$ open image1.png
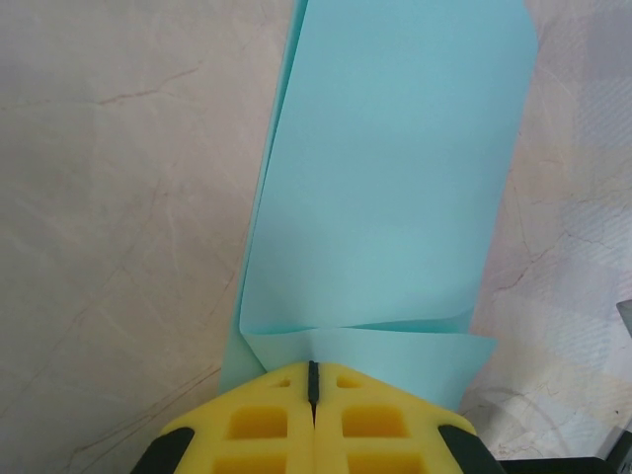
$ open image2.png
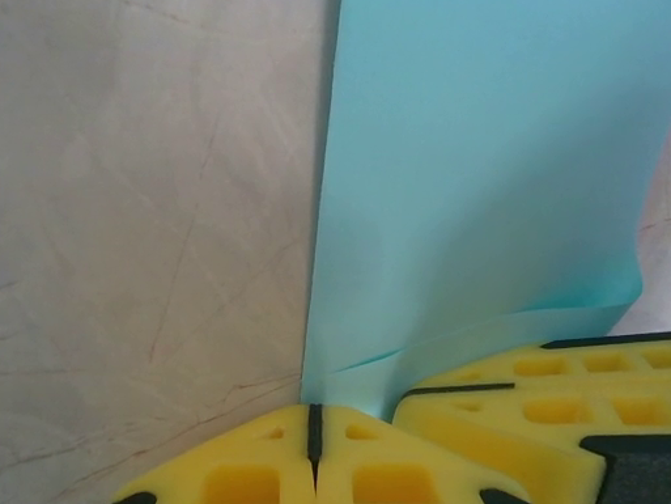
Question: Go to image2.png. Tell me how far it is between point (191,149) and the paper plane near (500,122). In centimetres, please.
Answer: About 5.7cm.

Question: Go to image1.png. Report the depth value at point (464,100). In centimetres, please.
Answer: I'd say 11.4cm.

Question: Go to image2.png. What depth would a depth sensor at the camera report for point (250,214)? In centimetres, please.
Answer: I'd estimate 7.3cm.

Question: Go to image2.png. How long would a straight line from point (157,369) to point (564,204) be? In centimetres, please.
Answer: Just about 9.0cm.

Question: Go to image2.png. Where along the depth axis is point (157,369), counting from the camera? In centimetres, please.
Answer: The depth is 7.4cm.

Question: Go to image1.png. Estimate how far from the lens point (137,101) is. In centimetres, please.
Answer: 6.0cm, roughly.

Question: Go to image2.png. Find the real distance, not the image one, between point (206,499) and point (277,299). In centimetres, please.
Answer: It comes to 3.0cm.

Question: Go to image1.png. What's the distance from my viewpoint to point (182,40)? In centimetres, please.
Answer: Roughly 6.3cm.

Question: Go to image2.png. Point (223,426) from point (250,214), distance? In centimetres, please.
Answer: About 3.6cm apart.

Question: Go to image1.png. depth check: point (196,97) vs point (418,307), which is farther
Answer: The more distant is point (418,307).

